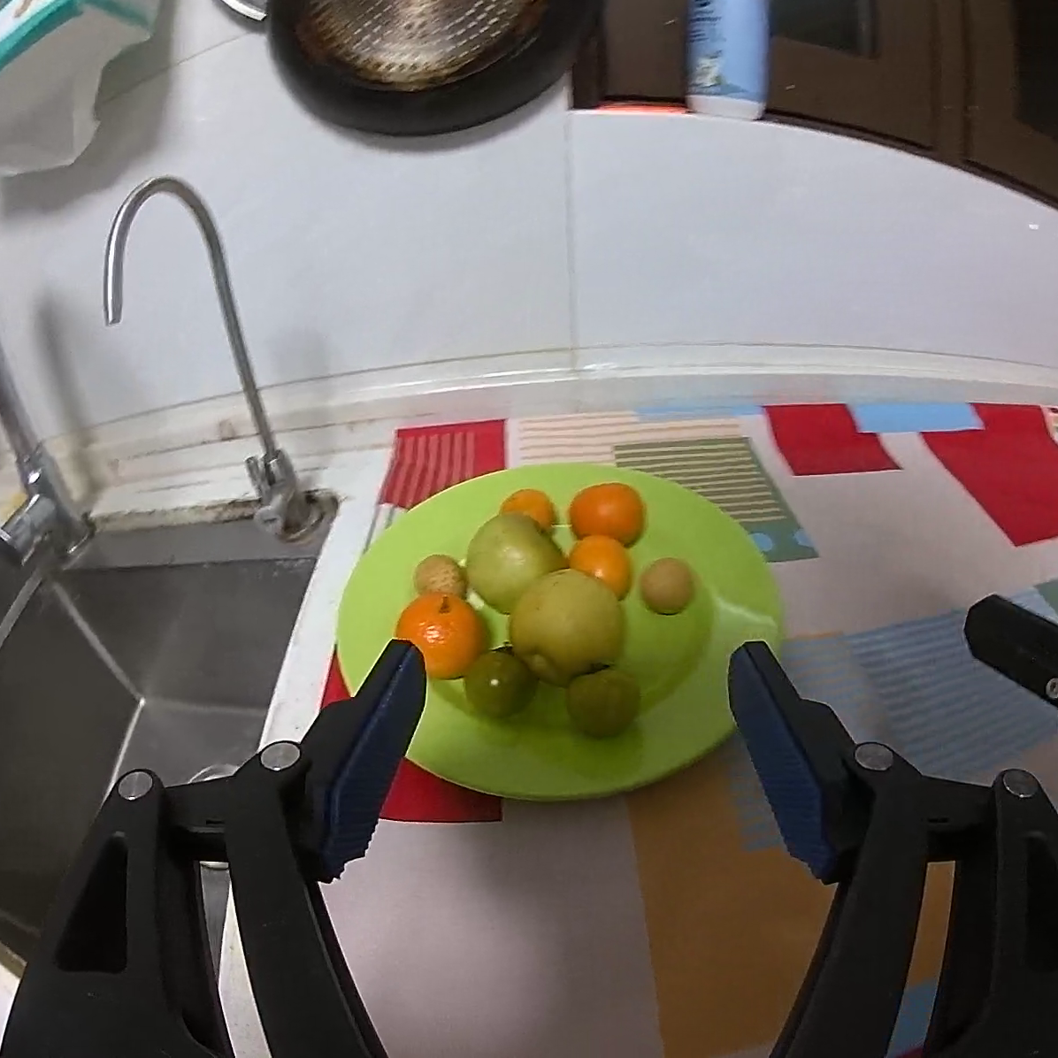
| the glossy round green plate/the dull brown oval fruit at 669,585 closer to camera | the glossy round green plate |
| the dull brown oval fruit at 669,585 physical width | 2.8 cm |
